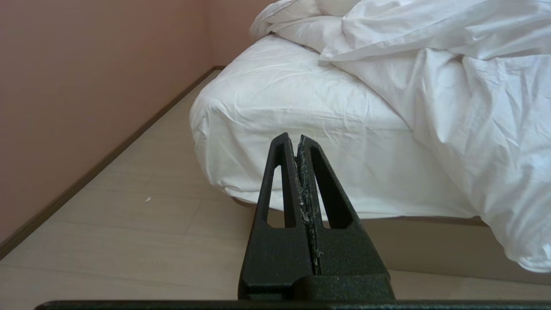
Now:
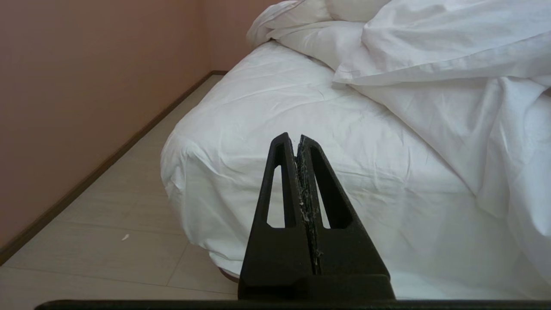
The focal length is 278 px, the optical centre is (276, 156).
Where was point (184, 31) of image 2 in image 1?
[190, 28]
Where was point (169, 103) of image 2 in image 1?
[177, 94]
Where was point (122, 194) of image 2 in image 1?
[141, 167]
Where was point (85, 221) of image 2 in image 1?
[112, 187]
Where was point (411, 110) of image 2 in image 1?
[371, 76]
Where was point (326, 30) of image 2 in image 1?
[316, 23]
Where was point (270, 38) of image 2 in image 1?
[270, 32]
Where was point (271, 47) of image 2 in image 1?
[271, 39]
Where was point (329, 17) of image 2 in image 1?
[319, 13]
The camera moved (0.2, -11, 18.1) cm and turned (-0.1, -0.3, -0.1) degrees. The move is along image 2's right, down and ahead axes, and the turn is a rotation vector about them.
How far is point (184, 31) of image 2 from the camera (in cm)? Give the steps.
In image 1: (190, 28)
Lens distortion: small
Without the rotation = (190, 28) rotated by (0.1, 0.3, 0.1) degrees = (192, 27)
Disparity in x = 192 - 184 = 8 px, too small to triangulate
Estimated depth ~ 201.7 cm
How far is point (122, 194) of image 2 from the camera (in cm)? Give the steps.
In image 1: (141, 167)
Lens distortion: small
Without the rotation = (141, 167) rotated by (0.1, 0.3, 0.1) degrees = (143, 166)
Disparity in y = 166 - 194 = -28 px
Pixels from centre = 166 - 156 = 10 px
Depth = (focal length * move down - pixels from centre * move ahead) / disparity = (278 * (-11) - 10 * 18.1) / (-28) = (-3058 - 181) / (-28) = -3239 / (-28) = 115.7 cm
